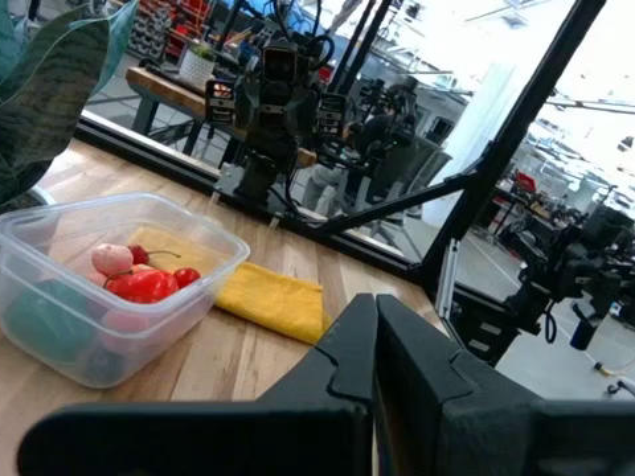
Operator: I want to know how far the point at [607, 142] is from the camera.
(A) 391.8 centimeters
(B) 182.3 centimeters
(C) 267.2 centimeters
Robot: (A)
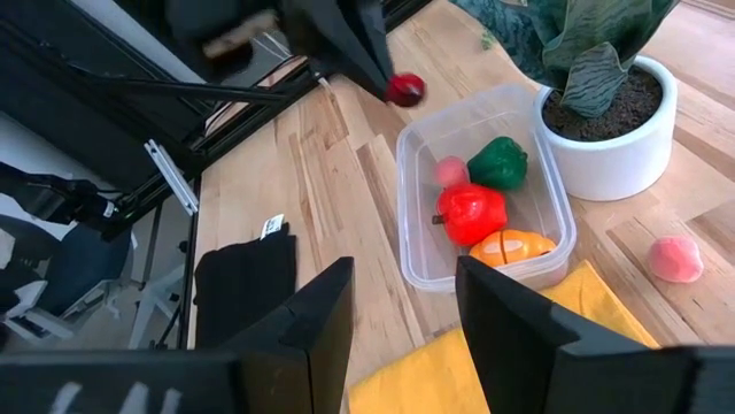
Operator: I want to know how far the point at [24, 331] is from the camera.
(A) 73.7 centimeters
(B) 39.5 centimeters
(C) 21.2 centimeters
(D) 137.4 centimeters
Robot: (D)
